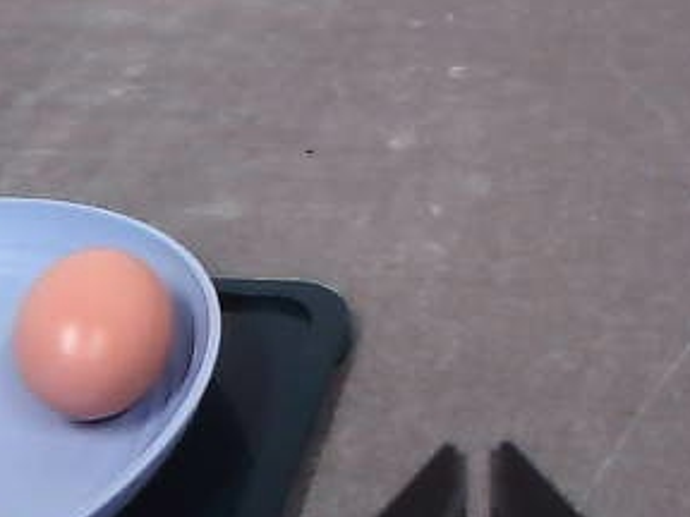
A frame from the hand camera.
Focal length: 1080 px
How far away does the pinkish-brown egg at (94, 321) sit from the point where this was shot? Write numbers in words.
Two hundred ninety-five millimetres.
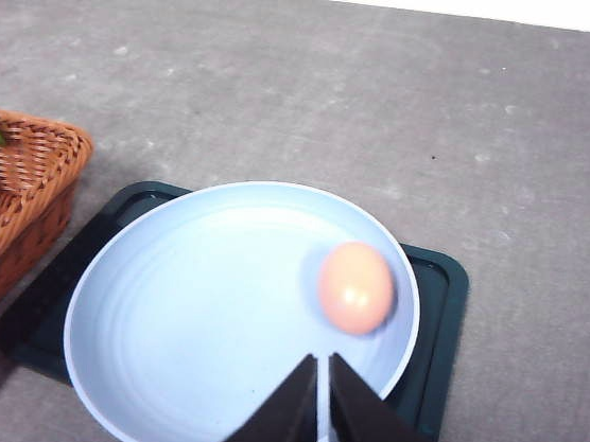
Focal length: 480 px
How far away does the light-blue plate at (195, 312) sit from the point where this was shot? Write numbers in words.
Two hundred ninety-six millimetres.
